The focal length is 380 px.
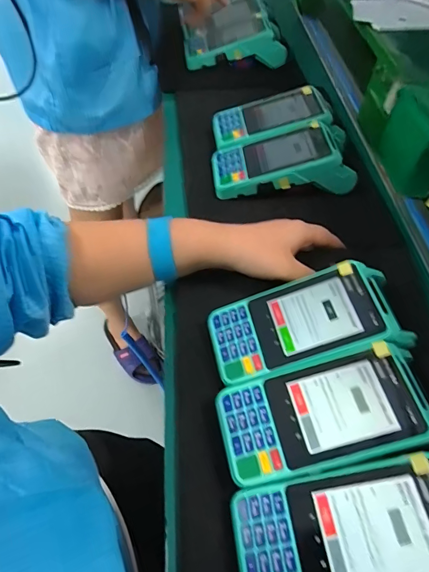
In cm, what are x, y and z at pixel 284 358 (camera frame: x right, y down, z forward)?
(5.8, 6.0, 31.3)

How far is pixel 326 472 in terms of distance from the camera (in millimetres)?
263

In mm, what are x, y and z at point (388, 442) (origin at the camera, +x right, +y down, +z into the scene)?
(120, 108, 261)

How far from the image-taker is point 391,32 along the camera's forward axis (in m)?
0.54

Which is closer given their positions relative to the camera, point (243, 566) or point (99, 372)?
point (243, 566)

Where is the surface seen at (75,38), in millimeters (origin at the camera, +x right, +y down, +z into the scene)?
(-191, -342, 522)

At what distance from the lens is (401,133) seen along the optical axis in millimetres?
481

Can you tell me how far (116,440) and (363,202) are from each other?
438mm

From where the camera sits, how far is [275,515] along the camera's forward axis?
0.26 metres

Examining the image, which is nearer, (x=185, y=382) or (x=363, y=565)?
(x=363, y=565)

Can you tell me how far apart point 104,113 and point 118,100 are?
0.03m

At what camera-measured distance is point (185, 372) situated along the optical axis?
34.6 centimetres

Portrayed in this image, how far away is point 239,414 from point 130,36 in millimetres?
562

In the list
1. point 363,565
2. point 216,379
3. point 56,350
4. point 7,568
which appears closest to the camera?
point 7,568

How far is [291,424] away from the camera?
0.28 meters

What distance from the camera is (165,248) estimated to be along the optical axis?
359 mm

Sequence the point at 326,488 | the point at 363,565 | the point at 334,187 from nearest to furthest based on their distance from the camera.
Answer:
the point at 363,565
the point at 326,488
the point at 334,187

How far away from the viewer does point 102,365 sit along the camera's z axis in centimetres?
114.4

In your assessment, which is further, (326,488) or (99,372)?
(99,372)

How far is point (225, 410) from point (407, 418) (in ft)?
0.43

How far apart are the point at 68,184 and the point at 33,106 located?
158mm

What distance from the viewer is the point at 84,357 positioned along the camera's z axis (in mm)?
1137

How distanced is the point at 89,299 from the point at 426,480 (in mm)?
307
